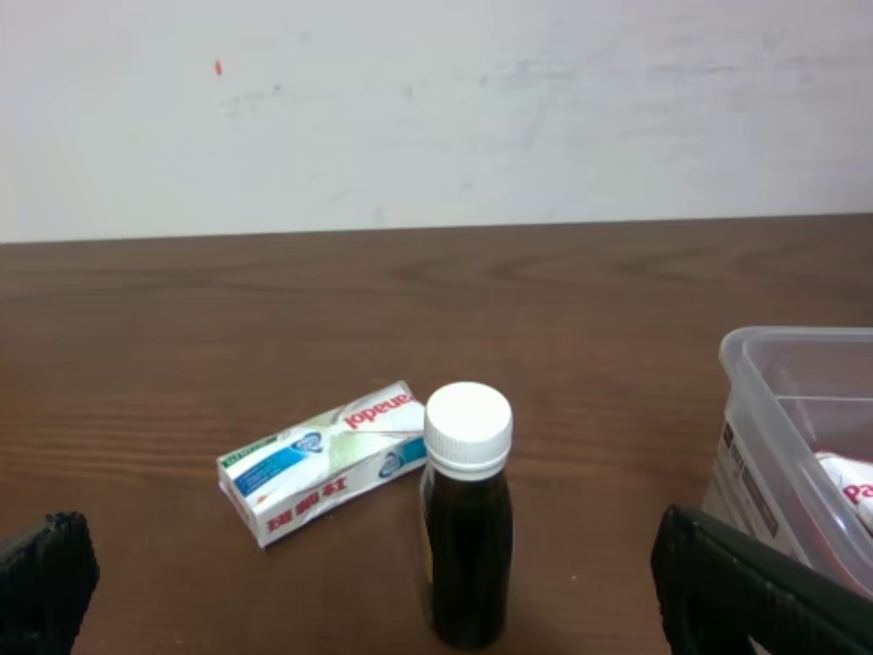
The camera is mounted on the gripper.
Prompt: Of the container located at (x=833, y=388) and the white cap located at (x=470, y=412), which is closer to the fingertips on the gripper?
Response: the white cap

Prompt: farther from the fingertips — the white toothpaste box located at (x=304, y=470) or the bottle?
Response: the white toothpaste box

